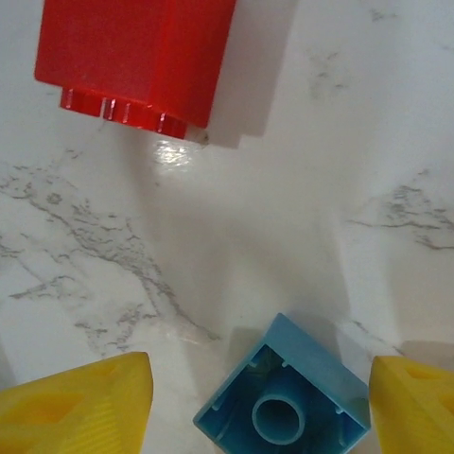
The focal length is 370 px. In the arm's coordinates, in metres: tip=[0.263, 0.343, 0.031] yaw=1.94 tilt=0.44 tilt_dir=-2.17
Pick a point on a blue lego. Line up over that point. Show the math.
Blue lego: pixel (289, 401)
Going straight down, the gripper lands at: (261, 373)
Gap right in the picture ≈ 0.009 m
Gap up in the picture ≈ -0.001 m
Picture right, in the arm's axes = (cos(yaw), sin(yaw)) = (cos(1.94), sin(1.94)) = (-0.361, 0.933)
Picture up, in the arm's axes = (-sin(yaw), cos(yaw)) = (-0.933, -0.361)
Move = gap right · picture right + gap up · picture up = 0.009 · (-0.361, 0.933) + (-0.001) · (-0.933, -0.361) = (-0.002, 0.009) m
Goal = tip + move = (0.263, 0.343) + (-0.002, 0.009) = (0.261, 0.352) m
Distance to move = √((-0.002)² + 0.009²) = 0.009 m
Lined up before moving (within 0.02 m)? 0.009 < 0.02, so yes
